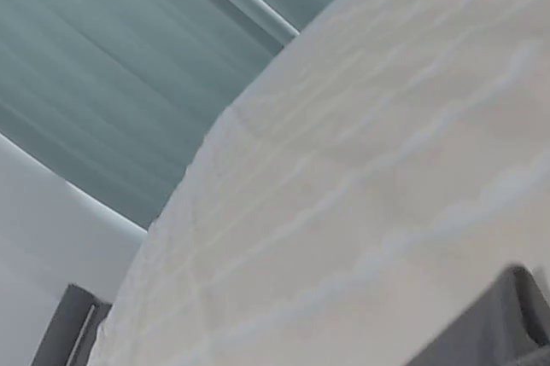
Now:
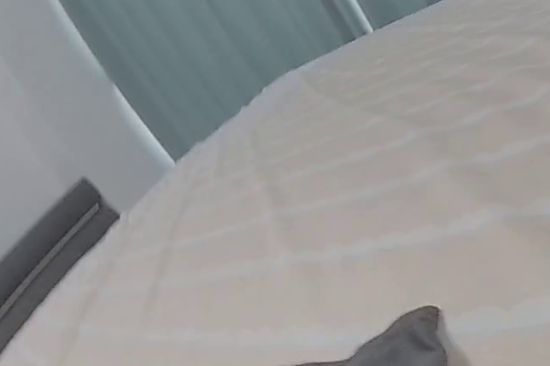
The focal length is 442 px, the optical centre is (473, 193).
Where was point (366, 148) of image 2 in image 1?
[295, 212]
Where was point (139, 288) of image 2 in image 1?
out of view
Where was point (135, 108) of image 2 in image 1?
[96, 196]
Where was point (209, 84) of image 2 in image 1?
[158, 147]
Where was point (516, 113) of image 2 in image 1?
[486, 112]
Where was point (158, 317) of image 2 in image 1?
out of view
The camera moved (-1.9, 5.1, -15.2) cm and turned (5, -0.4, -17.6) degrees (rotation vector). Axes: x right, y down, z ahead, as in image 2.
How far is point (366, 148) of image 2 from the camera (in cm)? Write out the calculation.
In image 1: (295, 212)
Lens distortion: too large to triangulate
Depth ≈ 47.5 cm
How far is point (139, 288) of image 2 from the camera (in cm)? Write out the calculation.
In image 1: out of view, so can't triangulate
Depth ≈ 48.2 cm
